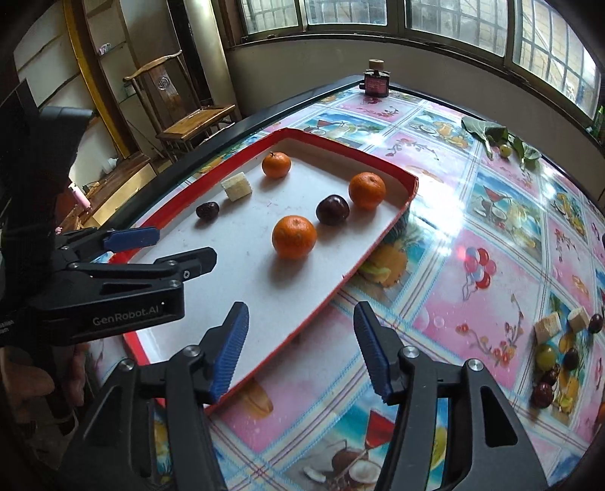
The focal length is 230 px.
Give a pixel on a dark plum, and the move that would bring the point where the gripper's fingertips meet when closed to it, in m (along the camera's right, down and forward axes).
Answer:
[332, 210], offset (0.028, -0.071, 0.076)

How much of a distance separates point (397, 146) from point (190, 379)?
1.169 feet

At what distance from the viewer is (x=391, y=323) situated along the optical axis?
6.48 inches

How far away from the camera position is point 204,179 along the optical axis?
0.259 meters

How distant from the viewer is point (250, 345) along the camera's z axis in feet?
0.546

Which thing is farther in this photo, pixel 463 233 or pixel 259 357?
pixel 463 233

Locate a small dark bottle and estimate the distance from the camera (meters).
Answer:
(376, 81), 0.399 meters

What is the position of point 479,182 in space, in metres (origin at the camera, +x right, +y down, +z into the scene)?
(0.248, -0.092, 0.241)

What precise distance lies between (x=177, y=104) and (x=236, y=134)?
1.386 meters

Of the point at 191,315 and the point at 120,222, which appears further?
the point at 120,222

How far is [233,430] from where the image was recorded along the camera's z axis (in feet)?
0.421

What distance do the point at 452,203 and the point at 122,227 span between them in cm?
45.0

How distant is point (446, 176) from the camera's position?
0.251 meters

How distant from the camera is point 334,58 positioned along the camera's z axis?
40.49 inches

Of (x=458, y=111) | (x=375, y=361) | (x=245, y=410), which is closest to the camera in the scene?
(x=375, y=361)

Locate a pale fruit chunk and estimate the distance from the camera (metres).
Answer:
(236, 186), 0.245 metres

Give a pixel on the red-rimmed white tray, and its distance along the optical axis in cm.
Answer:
[382,234], 17.5 cm

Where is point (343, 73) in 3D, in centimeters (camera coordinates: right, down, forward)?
(26.3, -104.9, 108.2)

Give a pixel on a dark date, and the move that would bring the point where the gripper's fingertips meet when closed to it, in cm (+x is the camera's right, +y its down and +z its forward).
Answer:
(207, 210), offset (-10.4, -8.0, 11.3)

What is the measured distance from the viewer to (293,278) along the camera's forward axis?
195 mm

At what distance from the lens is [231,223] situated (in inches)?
9.49

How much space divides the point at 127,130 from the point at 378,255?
6.807ft
